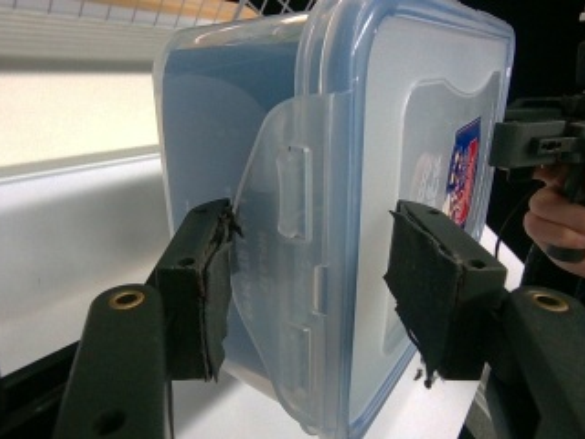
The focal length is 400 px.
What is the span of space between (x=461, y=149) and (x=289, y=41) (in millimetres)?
134

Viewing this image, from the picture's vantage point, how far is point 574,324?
63mm

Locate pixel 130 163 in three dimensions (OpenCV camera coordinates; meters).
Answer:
(-0.118, -0.041, 0.284)

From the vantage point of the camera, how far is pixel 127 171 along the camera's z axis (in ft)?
0.911

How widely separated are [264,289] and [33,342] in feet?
0.442

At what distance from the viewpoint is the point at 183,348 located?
78 millimetres

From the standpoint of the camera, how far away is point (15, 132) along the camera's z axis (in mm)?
232

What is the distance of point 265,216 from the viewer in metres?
0.109

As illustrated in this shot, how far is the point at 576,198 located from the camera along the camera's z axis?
0.275m

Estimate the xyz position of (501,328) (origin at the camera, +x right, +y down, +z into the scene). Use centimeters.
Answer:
(3.7, 1.9, 7.2)

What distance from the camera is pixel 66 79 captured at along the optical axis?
0.925 ft

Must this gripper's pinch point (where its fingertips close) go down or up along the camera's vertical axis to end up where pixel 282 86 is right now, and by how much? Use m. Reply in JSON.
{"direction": "up", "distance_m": 0.035}

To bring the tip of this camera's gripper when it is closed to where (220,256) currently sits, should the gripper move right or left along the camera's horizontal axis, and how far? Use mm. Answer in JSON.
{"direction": "left", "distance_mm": 22}

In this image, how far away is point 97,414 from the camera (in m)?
0.048

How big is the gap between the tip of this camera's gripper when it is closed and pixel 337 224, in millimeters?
19

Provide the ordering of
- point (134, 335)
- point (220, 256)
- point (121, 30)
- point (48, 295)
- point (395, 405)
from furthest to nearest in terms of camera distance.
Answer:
point (121, 30) → point (395, 405) → point (48, 295) → point (220, 256) → point (134, 335)

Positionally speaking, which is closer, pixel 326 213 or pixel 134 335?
pixel 134 335

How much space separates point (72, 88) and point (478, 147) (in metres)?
0.273

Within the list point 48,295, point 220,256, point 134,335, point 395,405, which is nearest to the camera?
point 134,335

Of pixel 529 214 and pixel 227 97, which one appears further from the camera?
pixel 529 214

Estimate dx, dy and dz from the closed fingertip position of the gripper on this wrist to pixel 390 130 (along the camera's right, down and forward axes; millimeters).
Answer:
(22, -27, 2)

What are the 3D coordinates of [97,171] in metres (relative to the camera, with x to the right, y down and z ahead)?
(-0.133, -0.033, 0.264)

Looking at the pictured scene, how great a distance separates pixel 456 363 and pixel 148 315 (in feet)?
0.198

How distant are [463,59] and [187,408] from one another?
0.212 metres

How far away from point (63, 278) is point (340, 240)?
6.98 inches

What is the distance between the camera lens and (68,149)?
0.247 meters

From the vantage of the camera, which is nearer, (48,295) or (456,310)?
(456,310)
